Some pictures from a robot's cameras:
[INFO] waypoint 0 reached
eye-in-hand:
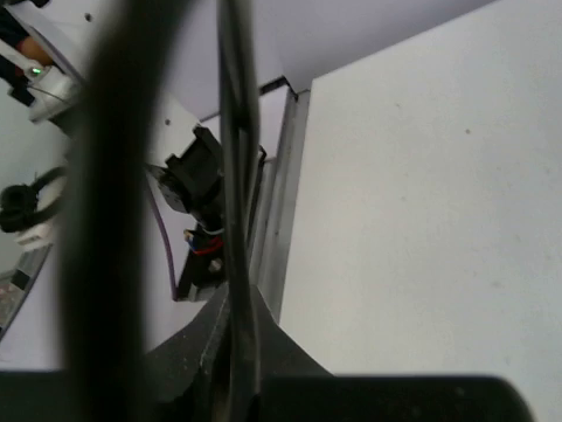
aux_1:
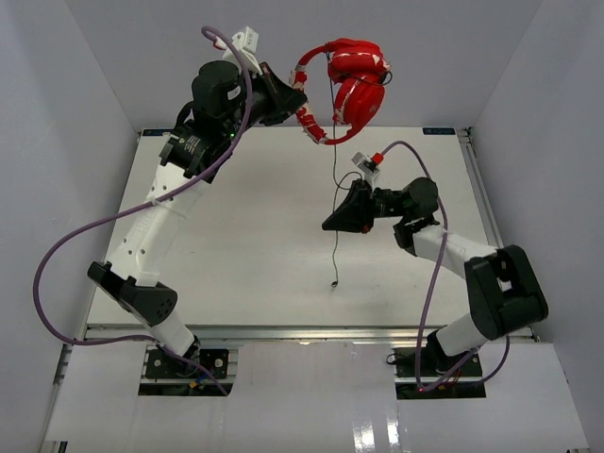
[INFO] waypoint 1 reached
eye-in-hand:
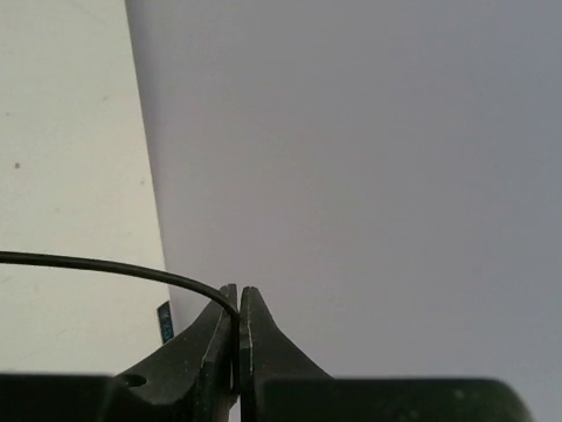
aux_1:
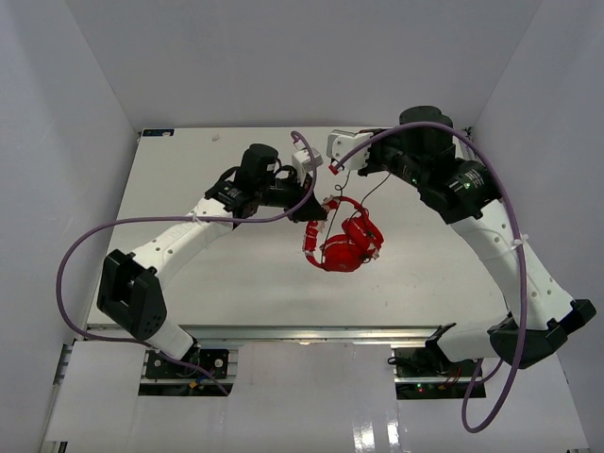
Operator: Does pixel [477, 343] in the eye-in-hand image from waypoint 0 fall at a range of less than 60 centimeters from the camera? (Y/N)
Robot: Y
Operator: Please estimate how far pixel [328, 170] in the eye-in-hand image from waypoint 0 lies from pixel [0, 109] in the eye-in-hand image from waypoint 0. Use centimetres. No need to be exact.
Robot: 176 centimeters
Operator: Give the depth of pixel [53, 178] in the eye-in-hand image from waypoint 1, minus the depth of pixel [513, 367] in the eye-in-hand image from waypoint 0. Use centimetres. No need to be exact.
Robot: 22 centimeters
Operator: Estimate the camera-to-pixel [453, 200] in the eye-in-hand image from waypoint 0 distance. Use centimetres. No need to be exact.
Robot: 46 centimeters
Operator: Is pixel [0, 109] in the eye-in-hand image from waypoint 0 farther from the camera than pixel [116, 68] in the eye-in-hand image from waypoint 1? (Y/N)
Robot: Y
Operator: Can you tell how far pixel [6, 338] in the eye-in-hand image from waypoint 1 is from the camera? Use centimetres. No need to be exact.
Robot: 49 centimeters
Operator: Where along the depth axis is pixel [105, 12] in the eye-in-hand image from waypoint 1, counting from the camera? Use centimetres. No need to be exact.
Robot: 61 centimeters
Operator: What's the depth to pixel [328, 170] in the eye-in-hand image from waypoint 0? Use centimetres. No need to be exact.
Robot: 59 centimeters
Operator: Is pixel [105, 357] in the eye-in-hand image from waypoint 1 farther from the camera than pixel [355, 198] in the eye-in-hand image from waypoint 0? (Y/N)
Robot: Y
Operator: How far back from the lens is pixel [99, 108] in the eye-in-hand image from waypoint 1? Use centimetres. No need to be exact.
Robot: 60 centimeters
